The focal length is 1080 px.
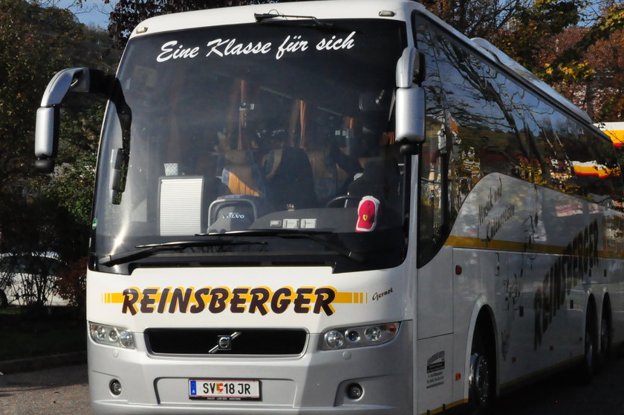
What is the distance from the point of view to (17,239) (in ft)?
71.9

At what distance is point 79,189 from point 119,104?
12.8 metres

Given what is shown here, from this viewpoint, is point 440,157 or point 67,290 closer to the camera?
point 440,157

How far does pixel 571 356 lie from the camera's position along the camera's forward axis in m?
13.2

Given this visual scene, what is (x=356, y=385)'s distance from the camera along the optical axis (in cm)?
726

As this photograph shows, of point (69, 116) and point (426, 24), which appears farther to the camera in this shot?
point (69, 116)

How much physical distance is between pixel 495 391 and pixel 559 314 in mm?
3300

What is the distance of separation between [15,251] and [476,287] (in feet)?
48.8

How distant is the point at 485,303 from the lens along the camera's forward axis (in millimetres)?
9228

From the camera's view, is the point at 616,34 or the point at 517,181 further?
the point at 616,34

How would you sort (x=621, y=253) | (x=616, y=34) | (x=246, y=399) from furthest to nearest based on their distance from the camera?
1. (x=616, y=34)
2. (x=621, y=253)
3. (x=246, y=399)

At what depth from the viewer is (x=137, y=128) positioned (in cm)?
806

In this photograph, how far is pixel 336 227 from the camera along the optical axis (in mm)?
7356

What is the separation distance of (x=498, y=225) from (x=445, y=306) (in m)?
2.04

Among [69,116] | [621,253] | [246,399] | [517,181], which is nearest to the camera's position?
[246,399]

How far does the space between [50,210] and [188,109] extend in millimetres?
14214

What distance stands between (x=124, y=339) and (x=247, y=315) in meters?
0.96

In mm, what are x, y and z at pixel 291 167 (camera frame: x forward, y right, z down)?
(7575, -142, -277)

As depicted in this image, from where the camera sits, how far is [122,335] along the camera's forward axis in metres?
7.70

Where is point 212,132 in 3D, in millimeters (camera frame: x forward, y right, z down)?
(7852, -721, -539)

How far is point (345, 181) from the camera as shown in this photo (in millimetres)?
7464

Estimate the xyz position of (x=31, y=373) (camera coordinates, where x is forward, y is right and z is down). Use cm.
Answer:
(1426, -367, 217)

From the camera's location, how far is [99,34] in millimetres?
33865
